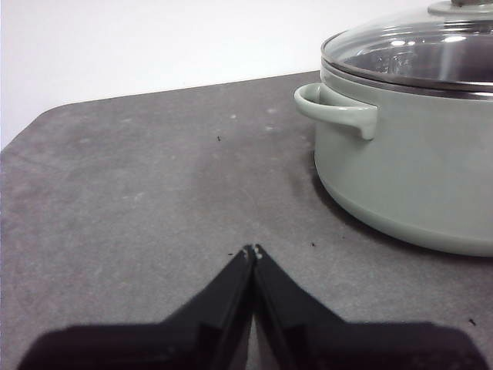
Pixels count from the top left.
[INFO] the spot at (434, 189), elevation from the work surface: 72 millimeters.
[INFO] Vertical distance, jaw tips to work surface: 120 millimeters.
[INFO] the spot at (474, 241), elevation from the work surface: 34 millimeters.
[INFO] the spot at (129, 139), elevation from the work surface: 0 millimeters.
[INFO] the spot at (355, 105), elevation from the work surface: 120 millimeters.
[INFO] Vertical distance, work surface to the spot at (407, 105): 127 millimeters.
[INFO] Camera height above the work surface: 213 millimeters.
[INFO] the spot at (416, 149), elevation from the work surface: 99 millimeters.
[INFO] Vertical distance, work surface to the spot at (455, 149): 103 millimeters.
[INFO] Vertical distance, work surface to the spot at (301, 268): 0 millimeters.
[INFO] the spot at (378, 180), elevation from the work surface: 67 millimeters.
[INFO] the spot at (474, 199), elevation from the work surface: 70 millimeters.
